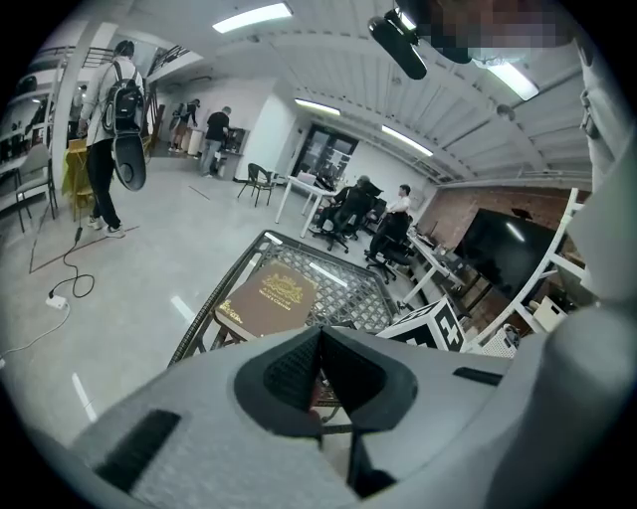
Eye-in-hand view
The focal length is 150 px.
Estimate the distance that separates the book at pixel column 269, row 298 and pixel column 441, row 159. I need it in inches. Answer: Approximately 167.4 in.
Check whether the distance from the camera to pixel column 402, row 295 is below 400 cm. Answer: Yes.
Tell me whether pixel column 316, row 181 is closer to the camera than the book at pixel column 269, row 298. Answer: No.
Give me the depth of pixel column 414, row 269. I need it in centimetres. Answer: 307.4 cm, roughly.
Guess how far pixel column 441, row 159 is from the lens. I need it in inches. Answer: I'd say 97.8 in.
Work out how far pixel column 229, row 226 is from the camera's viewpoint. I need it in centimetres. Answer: 169.6 cm from the camera.
